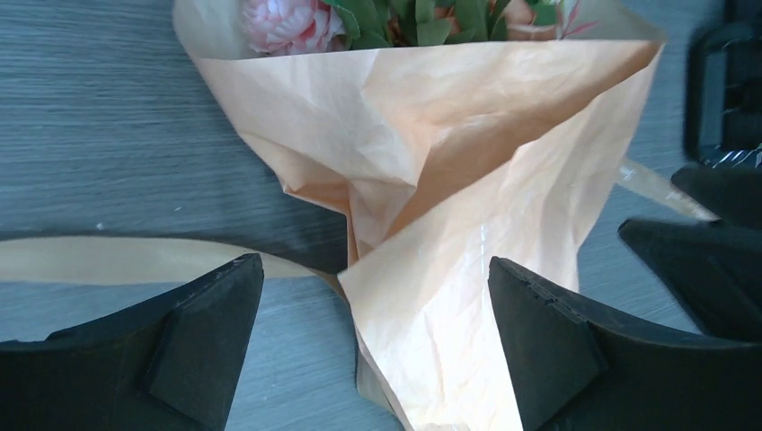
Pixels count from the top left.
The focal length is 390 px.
> Distance between end-effector fingertips and the crinkled peach-orange paper at pixel <456, 143>? Reply in plain English.
About 3.0in straight-line.
